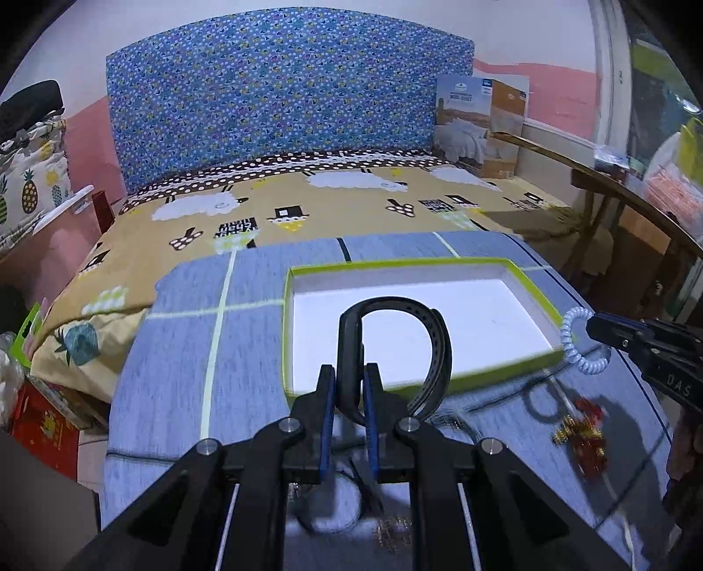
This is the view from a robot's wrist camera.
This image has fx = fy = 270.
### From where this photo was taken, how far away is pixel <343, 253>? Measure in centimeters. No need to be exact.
About 36 cm

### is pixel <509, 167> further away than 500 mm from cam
Yes

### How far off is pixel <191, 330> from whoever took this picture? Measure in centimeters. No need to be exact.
About 25 cm

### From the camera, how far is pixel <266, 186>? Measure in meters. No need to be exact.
About 0.85 m

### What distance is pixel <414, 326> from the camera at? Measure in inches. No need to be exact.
About 10 in

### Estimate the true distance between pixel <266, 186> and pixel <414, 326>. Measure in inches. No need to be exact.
About 32 in

